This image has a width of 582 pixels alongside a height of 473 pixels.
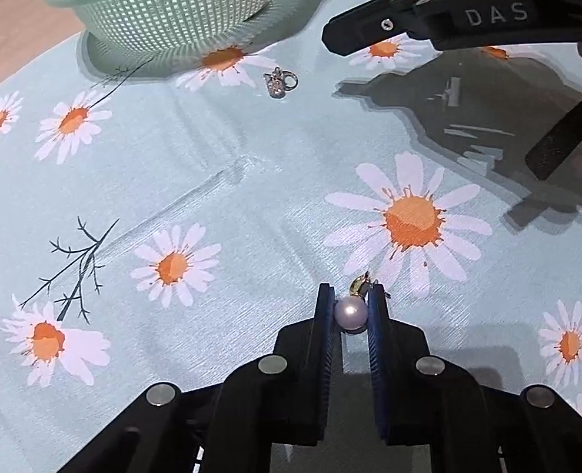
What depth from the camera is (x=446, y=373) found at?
74mm

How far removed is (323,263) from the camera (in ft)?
0.461

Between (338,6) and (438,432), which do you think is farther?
(338,6)

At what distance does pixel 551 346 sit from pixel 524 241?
0.048 m

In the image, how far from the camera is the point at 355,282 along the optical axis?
0.443 ft

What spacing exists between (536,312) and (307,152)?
12.5cm

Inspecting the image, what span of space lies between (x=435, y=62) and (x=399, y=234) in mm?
121

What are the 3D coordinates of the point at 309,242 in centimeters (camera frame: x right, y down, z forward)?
(0.7, 0.2, 14.6)

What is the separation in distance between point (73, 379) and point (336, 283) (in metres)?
0.121

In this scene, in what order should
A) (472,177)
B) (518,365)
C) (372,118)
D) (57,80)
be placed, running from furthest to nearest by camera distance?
(57,80)
(372,118)
(472,177)
(518,365)

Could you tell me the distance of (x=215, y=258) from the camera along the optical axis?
0.489 ft

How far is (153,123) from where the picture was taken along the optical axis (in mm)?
184

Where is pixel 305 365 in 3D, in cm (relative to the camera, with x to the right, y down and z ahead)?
(0.3, 3.1, 8.5)

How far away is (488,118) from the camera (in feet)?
0.531

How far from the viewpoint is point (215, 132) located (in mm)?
178

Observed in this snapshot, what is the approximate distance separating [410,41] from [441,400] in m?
0.213

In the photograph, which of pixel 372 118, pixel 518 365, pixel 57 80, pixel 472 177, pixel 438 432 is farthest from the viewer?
pixel 57 80

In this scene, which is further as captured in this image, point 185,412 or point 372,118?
point 372,118

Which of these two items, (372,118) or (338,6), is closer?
(372,118)

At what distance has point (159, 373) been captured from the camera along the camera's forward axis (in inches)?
5.04

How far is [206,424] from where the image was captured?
7.0 centimetres

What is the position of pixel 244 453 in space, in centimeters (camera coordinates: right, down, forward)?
(-1.0, 3.8, 5.6)

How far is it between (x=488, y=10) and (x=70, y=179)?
0.676ft
